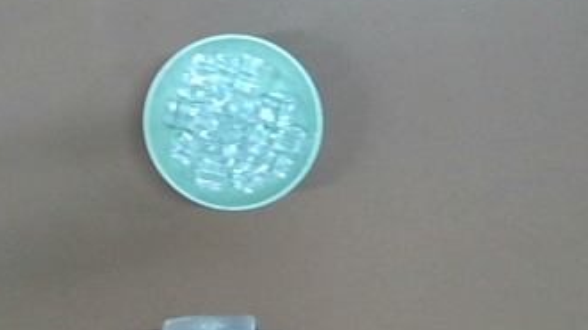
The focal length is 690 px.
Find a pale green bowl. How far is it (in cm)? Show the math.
Pixel: (232, 122)
Edge pixels: (143, 122), (323, 122)
Apparent size = 323 - 143 = 180 px
Physical size ≈ 13.9 cm
Distance from the camera = focal length × physical size / apparent size = 690 × 13.9 / 180 = 53.3 cm
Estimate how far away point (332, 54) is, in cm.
56.3
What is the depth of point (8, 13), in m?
0.56
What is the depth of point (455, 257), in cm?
58.8
